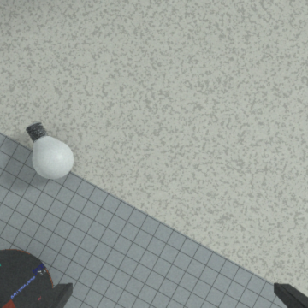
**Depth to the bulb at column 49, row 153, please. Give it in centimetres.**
22.0 centimetres

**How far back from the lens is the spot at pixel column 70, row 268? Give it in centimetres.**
24.6 centimetres

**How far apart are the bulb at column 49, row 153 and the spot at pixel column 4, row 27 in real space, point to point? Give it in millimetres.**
131 millimetres

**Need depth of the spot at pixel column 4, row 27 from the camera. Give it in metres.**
0.258 metres

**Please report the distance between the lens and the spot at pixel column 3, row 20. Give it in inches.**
10.2 inches

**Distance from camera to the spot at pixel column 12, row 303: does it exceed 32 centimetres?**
nope

